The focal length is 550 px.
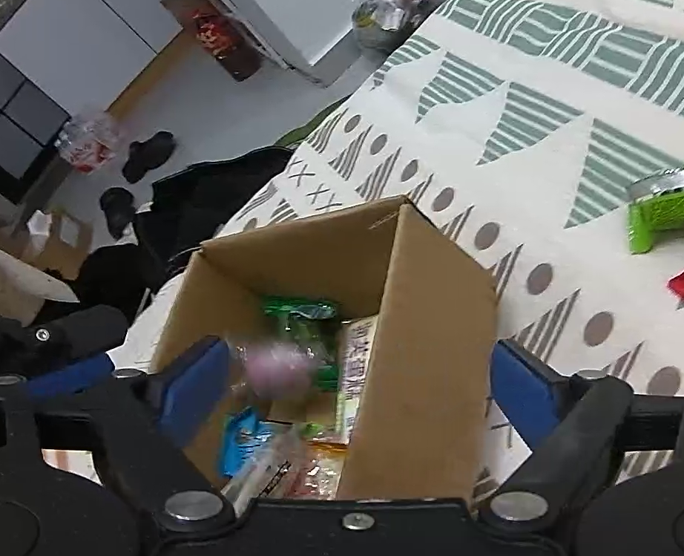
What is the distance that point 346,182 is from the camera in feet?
1.385

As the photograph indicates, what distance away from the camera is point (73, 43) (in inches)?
81.53

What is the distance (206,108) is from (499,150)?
64.52 inches

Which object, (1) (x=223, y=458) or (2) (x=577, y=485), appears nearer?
(2) (x=577, y=485)

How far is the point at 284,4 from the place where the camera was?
1.259 m

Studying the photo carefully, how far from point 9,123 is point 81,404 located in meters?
3.132

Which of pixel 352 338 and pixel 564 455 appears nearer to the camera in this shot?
pixel 564 455

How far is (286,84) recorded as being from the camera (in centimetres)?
155.0

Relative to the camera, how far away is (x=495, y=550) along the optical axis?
0.175ft

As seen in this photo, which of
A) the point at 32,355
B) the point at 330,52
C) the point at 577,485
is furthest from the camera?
the point at 330,52

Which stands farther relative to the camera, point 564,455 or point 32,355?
point 32,355

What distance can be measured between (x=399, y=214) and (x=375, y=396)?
0.086m

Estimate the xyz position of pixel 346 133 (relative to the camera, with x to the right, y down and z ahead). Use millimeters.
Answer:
(3, -118, 443)

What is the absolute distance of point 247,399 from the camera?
0.333m

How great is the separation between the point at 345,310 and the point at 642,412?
0.255m

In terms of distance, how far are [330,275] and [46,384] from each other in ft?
0.581

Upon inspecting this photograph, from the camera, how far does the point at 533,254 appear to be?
0.286 meters

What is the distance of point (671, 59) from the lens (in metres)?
0.283

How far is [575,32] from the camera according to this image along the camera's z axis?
346 mm

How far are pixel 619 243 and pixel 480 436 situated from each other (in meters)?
0.122

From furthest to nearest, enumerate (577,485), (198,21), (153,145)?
(153,145) > (198,21) > (577,485)

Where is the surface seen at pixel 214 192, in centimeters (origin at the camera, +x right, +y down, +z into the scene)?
(-25.1, -16.5, 106.5)

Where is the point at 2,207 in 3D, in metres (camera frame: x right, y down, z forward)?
(-1.894, -0.338, 2.660)
